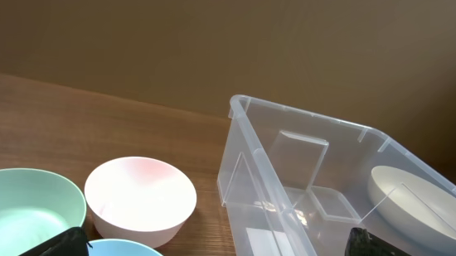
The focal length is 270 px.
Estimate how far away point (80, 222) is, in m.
0.248
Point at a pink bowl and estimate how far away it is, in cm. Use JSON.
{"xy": [139, 191], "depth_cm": 34.4}
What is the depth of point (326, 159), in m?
0.462
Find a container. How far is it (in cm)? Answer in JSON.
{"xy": [320, 177], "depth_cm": 48.1}
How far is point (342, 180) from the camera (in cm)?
49.3
